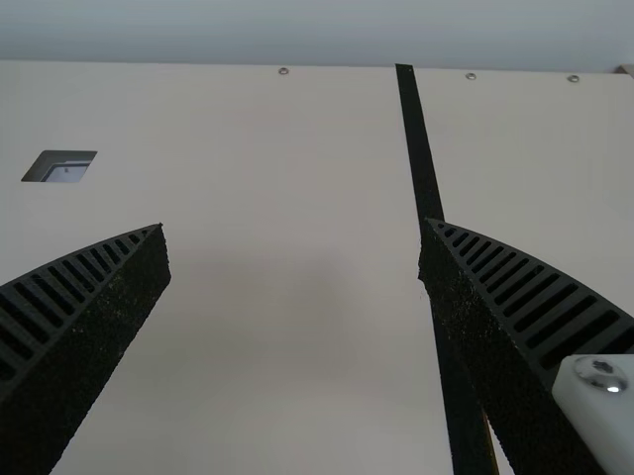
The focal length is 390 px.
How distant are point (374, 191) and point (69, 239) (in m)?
0.293

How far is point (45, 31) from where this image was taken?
1.847ft

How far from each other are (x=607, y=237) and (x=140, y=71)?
59.8cm

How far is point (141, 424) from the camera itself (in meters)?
0.259

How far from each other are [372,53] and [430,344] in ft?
1.485

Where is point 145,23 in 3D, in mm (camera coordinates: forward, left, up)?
(552, 247, 307)

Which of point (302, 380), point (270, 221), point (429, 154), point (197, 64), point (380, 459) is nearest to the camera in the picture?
point (380, 459)

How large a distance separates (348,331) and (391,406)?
0.205 ft

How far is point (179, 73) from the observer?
0.536 meters

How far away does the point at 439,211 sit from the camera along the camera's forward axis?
15.00 inches

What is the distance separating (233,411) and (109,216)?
0.227 metres

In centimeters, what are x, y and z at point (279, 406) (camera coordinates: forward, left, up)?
(26.7, 2.6, -11.7)

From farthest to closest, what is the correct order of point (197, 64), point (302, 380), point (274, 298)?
1. point (197, 64)
2. point (274, 298)
3. point (302, 380)

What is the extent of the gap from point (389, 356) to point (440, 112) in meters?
0.327

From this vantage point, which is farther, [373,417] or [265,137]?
[265,137]

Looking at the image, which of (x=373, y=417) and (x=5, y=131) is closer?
(x=373, y=417)

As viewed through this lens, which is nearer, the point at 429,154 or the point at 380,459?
the point at 380,459

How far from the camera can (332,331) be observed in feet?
0.991

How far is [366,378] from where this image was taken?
0.916ft

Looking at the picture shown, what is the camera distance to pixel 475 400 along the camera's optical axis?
269 millimetres

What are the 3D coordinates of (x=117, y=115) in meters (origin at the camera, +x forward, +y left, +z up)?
(0.475, 0.247, 0.150)

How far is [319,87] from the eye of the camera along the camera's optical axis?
0.514 m

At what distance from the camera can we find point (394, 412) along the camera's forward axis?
0.265 metres
